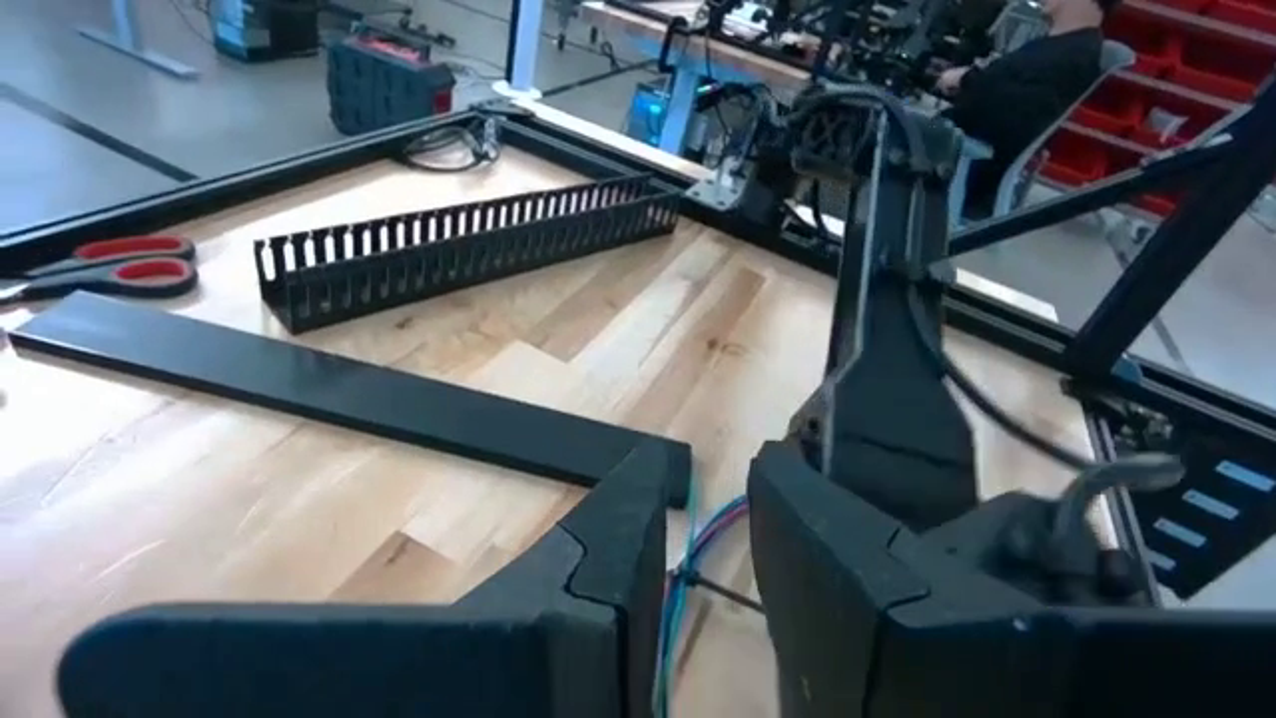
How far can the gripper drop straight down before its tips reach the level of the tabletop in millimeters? The drop is 210 mm.
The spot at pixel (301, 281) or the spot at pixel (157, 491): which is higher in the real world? The spot at pixel (301, 281) is higher.
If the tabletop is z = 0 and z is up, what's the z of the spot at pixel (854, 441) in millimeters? Its height is 135 mm.
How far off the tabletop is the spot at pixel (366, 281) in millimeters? Its height is 27 mm.
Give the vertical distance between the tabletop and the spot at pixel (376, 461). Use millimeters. Its height is 0 mm.
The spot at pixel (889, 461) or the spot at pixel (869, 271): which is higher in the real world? The spot at pixel (869, 271) is higher.
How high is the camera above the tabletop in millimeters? The camera is at 286 mm.
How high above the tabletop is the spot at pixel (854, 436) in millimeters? Its height is 136 mm.
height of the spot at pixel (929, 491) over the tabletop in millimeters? Its height is 130 mm.
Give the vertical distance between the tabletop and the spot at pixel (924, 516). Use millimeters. Its height is 126 mm.
